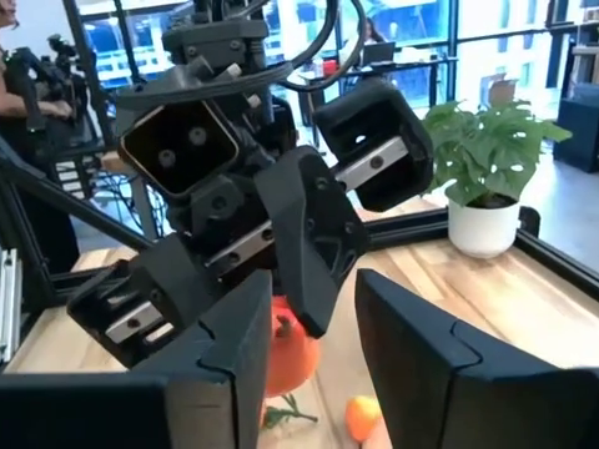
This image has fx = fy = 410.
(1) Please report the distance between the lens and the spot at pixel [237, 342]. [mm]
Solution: Approximately 67 mm
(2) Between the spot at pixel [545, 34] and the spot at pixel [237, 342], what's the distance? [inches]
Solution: Approximately 180 in
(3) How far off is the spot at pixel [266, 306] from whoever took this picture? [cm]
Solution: Approximately 9 cm
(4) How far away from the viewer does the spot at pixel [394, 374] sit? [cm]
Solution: Approximately 8 cm
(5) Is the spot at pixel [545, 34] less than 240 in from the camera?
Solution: Yes
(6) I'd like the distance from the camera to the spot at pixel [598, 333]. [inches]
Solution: Approximately 18 in
